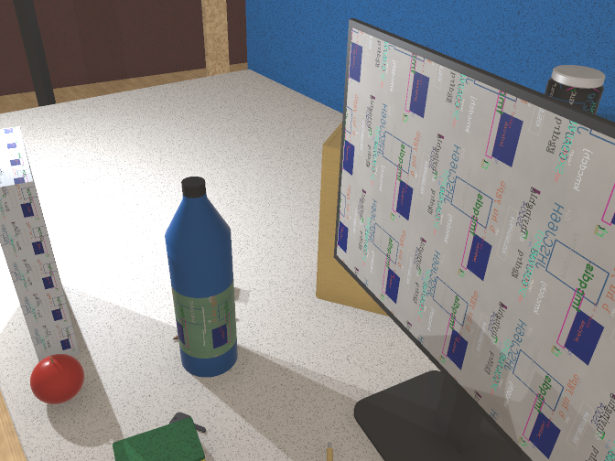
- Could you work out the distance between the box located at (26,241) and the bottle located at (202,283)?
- 9.5 in
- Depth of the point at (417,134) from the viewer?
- 25.1 in
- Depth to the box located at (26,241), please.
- 29.4 in
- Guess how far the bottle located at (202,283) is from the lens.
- 29.4 in
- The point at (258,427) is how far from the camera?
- 30.3 in
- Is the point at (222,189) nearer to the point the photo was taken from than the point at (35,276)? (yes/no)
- No
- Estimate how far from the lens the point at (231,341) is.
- 32.9 in
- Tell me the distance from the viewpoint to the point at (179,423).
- 28.9 in
